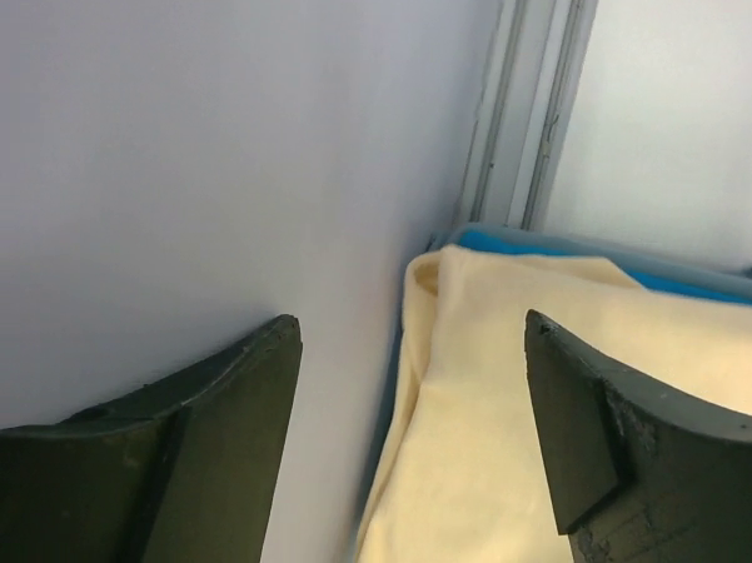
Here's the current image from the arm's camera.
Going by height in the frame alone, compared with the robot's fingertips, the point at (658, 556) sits lower.
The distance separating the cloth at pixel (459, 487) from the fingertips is 0.149 meters.
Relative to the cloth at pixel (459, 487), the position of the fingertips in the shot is higher.
